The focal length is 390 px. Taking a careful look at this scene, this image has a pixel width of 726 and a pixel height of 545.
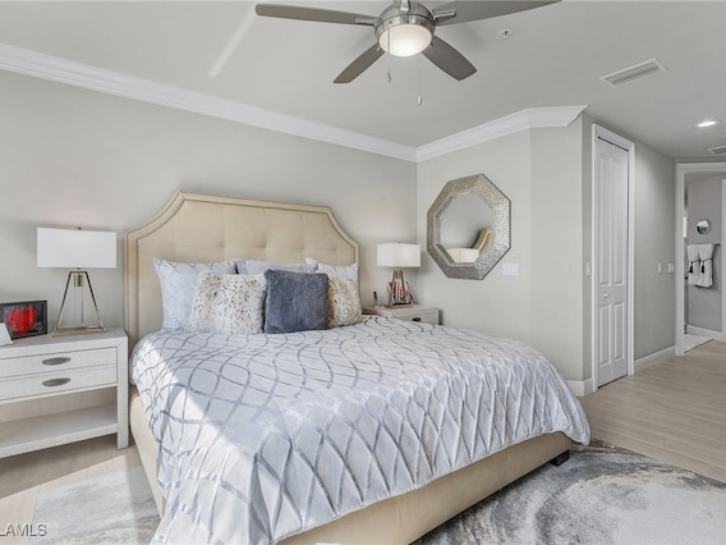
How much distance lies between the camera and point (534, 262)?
363 centimetres

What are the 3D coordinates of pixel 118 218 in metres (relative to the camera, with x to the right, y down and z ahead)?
(-1.81, -0.40, 2.95)

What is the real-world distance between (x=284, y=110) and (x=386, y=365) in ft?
8.84

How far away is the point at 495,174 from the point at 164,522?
3.75 meters

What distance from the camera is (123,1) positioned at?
2.11 metres

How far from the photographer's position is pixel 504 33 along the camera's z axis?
7.69ft

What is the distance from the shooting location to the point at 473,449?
1.66 m

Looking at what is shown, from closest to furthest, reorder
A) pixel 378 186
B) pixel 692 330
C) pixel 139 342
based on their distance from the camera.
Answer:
pixel 139 342 < pixel 378 186 < pixel 692 330

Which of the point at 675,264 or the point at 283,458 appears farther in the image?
the point at 675,264

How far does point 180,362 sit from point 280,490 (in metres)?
0.89

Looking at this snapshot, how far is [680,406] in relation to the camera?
3.23 meters

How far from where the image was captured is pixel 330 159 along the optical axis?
405 cm

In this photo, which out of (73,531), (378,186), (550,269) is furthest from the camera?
(378,186)

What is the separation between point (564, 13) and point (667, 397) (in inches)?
127

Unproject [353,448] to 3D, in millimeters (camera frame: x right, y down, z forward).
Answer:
(-32, 593, 1334)

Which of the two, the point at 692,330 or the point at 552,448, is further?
the point at 692,330

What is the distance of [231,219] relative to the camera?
11.0ft

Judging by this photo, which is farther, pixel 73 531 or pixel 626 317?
pixel 626 317

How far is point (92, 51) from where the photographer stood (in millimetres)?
2589

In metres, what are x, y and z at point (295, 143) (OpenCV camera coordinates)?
(-0.65, -1.24, 3.81)

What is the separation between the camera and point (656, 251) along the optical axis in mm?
4653

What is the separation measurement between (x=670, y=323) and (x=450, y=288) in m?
2.96

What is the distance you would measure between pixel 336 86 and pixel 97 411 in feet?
9.44
